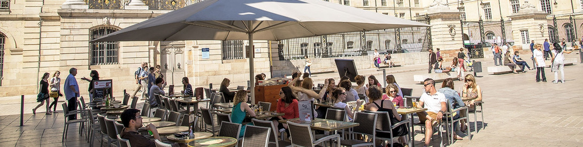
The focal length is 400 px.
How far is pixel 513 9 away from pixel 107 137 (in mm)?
57867

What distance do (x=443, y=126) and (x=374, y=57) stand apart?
19.0 meters

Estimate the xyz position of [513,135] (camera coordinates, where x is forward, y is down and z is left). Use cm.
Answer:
(666, 104, -371)

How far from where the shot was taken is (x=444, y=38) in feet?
91.8

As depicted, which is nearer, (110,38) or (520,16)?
(110,38)

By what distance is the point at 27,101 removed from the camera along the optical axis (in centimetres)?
1711

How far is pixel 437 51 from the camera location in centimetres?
2012

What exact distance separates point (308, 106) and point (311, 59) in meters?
21.3

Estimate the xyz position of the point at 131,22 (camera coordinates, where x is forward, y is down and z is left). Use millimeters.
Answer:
(20703, -2637, 8287)

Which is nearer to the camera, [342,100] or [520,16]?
[342,100]

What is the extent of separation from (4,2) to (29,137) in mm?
18405

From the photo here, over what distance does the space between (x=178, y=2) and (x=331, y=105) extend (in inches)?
686

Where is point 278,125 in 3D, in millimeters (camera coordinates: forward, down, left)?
(6684, 878, 220)

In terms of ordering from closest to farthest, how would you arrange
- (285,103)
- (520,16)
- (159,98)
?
(285,103) < (159,98) < (520,16)

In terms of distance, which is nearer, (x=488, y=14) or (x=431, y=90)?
(x=431, y=90)

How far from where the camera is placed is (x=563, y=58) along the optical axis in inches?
562

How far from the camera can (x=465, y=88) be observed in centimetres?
771

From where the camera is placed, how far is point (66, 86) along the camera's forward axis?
1079 cm

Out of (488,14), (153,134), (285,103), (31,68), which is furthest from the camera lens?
(488,14)

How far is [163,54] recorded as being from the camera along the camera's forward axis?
2172 cm

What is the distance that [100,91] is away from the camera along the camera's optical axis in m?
11.4

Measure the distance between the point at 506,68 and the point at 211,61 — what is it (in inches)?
596

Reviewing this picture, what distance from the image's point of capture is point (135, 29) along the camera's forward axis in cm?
543
